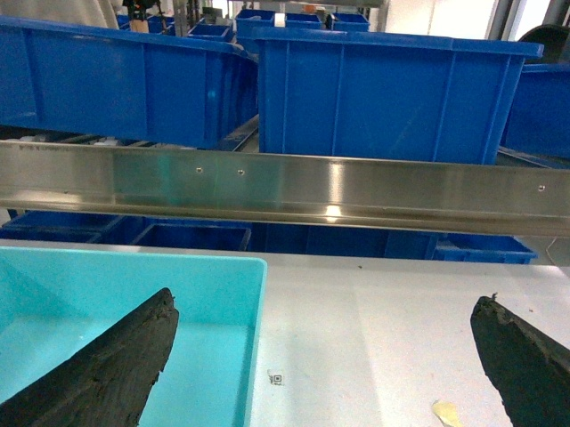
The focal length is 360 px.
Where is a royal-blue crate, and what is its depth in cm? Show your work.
Location: (434, 104)
Edges: (260, 89), (510, 102)
Apparent size = √((510 - 260)² + (102 - 89)²) = 250 px
Physical size ≈ 31.4 cm
Distance = focal length × physical size / apparent size = 360 × 31.4 / 250 = 45.2 cm
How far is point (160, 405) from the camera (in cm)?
33.7
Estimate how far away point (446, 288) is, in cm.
53.1
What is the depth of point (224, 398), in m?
0.346
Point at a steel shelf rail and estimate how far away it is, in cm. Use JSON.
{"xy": [56, 177], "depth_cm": 49.9}
